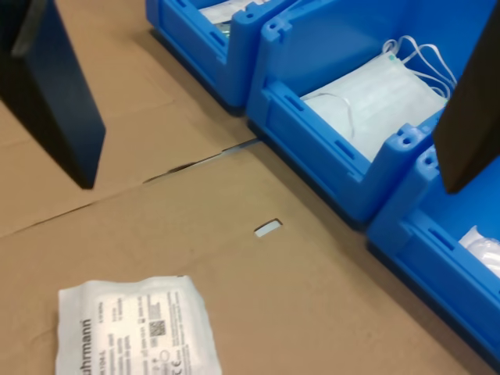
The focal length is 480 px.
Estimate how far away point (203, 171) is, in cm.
40.0
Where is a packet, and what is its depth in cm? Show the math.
Location: (135, 328)
Edges: (58, 325), (210, 325)
Apparent span = 210 - 58 = 152 px
True span ≈ 8.3 cm
Distance from the camera = focal length · true span / apparent span = 480 · 8.3 / 152 = 26.2 cm
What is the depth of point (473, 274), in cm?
33.0
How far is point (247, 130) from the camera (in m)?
0.453
